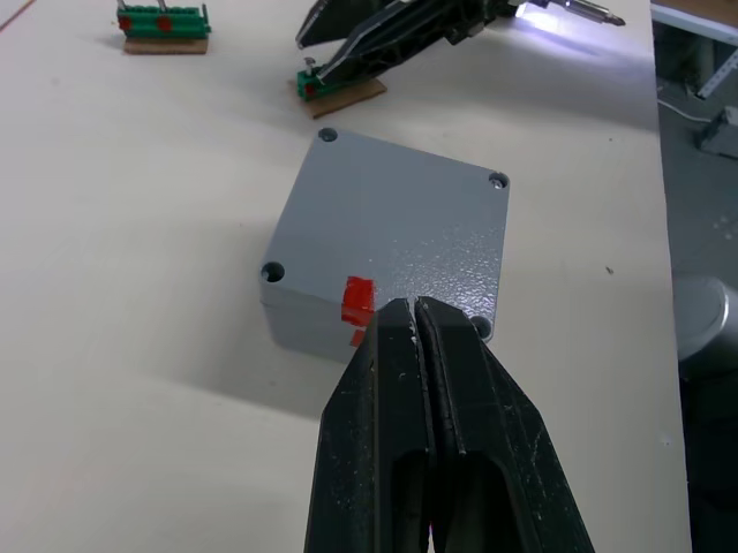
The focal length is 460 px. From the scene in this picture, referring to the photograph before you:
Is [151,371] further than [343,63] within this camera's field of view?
No

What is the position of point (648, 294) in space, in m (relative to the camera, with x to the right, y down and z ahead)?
(0.138, 0.009, 0.221)

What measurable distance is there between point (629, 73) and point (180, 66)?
0.966 feet

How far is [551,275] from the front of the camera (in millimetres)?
217

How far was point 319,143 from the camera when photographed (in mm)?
164

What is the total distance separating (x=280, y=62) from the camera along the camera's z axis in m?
0.26

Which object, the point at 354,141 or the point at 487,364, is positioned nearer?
the point at 487,364

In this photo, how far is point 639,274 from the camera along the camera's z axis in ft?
0.74

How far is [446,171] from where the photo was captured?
166 mm

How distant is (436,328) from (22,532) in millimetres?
158

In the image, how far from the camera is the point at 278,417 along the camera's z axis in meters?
0.17

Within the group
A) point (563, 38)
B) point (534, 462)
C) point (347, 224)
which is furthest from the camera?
point (563, 38)

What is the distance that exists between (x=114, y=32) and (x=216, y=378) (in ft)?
0.72

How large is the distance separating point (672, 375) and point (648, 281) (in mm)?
48

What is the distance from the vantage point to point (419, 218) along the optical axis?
15.3 centimetres

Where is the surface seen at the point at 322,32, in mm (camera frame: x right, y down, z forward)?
(-25, -128, 237)

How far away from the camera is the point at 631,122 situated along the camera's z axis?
286 millimetres

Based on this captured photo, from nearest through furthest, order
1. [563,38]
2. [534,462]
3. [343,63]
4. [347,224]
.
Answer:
[534,462]
[347,224]
[343,63]
[563,38]

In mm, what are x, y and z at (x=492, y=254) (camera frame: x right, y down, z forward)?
(41, -7, 151)

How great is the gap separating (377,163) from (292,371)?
0.09 m

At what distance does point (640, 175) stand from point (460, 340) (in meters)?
0.25

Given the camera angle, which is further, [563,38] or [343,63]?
[563,38]

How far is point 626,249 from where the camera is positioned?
0.765ft
